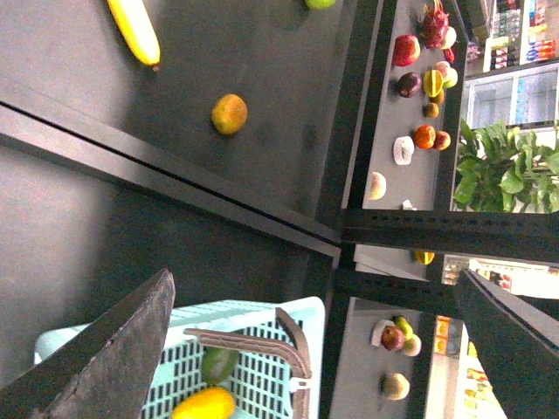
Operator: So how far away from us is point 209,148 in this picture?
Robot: 61.3 centimeters
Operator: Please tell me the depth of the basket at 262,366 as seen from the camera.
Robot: 60.2 centimeters
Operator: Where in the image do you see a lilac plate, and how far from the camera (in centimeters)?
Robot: not in this picture
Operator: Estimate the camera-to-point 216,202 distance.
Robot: 55.1 centimeters
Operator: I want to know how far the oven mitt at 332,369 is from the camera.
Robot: not in view
